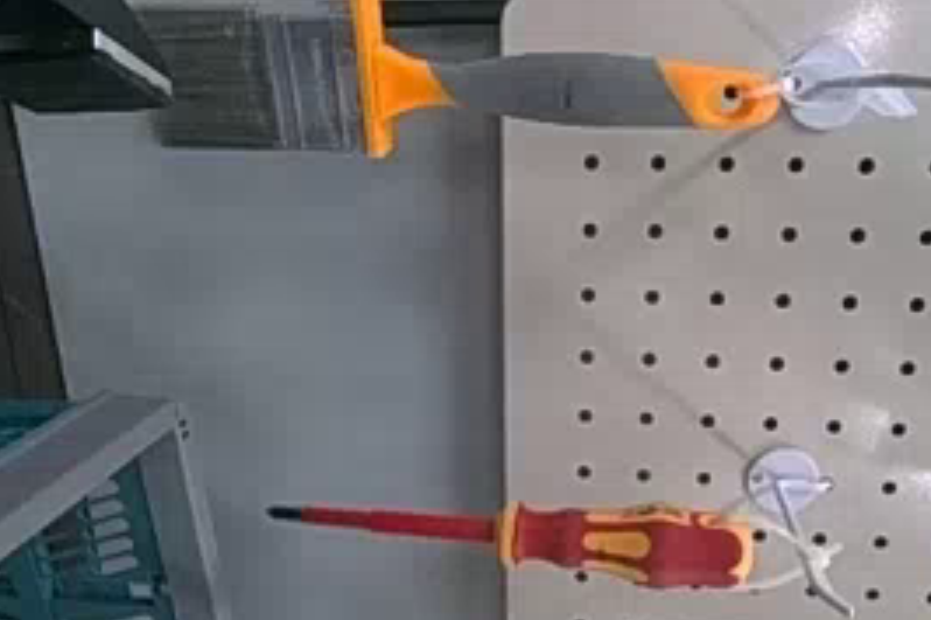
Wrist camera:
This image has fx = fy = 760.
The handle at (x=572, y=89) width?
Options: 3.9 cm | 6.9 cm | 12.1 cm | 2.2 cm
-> 2.2 cm
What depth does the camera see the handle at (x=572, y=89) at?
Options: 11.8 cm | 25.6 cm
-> 25.6 cm
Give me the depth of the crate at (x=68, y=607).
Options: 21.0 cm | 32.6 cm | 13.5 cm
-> 32.6 cm
